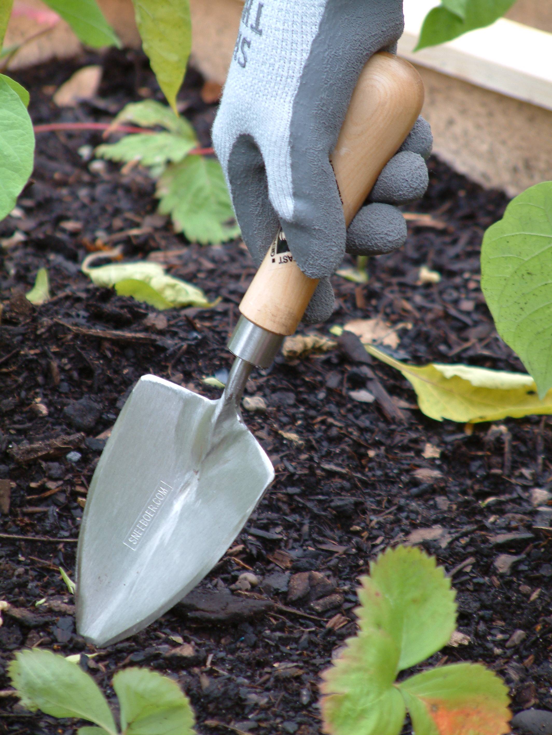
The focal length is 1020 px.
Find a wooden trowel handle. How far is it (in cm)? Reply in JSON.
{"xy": [354, 180], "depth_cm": 39.3}
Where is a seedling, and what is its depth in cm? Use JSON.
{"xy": [176, 172], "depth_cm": 65.9}
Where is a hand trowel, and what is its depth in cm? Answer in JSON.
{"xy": [204, 440], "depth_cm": 42.2}
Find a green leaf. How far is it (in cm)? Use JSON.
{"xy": [150, 278], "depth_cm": 53.9}
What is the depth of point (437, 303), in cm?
58.7
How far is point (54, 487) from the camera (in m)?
0.43
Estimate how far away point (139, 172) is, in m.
0.69
